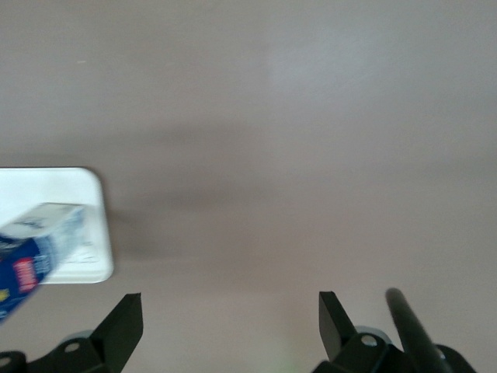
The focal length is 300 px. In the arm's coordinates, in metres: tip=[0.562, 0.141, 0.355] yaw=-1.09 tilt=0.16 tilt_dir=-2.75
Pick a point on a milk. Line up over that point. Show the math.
Milk: at (35, 260)
Going straight down, the gripper lands at: (244, 165)
Offset right in the image ~ -0.285 m
Offset up in the image ~ -0.104 m
Image right, in the arm's axes = (cos(yaw), sin(yaw)) = (cos(-1.09), sin(-1.09)) = (0.462, -0.887)
Image up, in the arm's axes = (-sin(yaw), cos(yaw)) = (0.887, 0.462)
Move = offset right * image right + offset up * image up = -0.285 * (0.462, -0.887) + (-0.104) * (0.887, 0.462) = (-0.224, 0.205) m
New position = tip + move = (0.562, 0.141) + (-0.224, 0.205) = (0.338, 0.346) m
Distance to move = sqrt((-0.224)**2 + 0.205**2) = 0.304 m
Lined up to begin with (within 0.02 m)? 0.304 >= 0.02, so no
